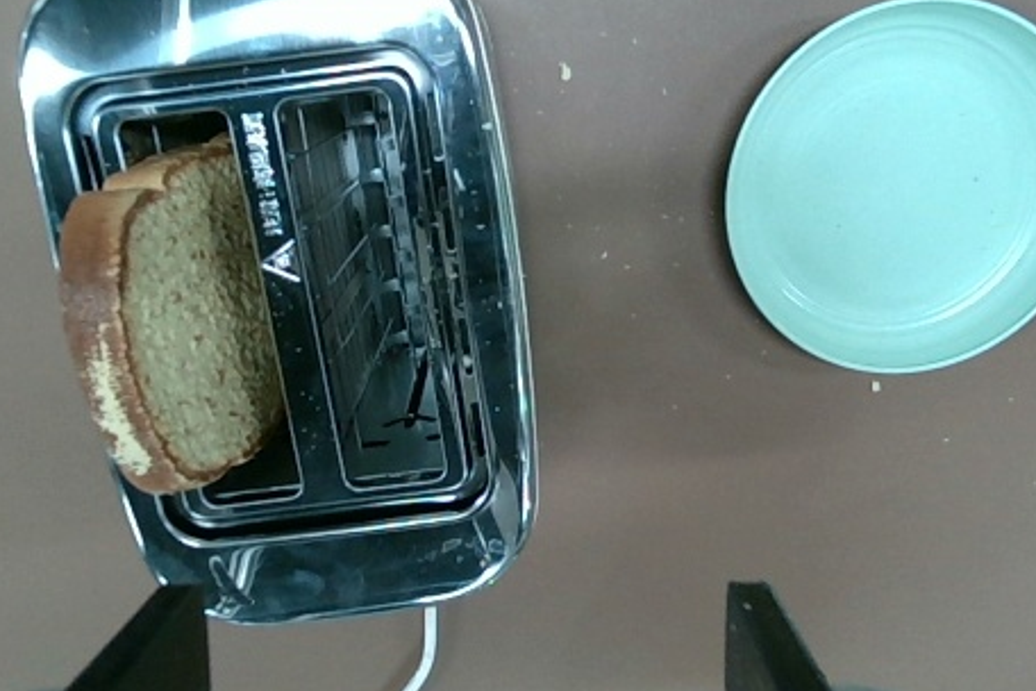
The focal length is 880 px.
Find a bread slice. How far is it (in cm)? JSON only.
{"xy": [166, 317], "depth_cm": 26.6}
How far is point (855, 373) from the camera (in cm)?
50.8
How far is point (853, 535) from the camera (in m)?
0.53
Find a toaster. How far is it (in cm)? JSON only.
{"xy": [314, 37], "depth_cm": 27.3}
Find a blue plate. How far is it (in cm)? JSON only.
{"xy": [914, 189], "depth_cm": 47.5}
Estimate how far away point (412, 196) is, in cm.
28.9
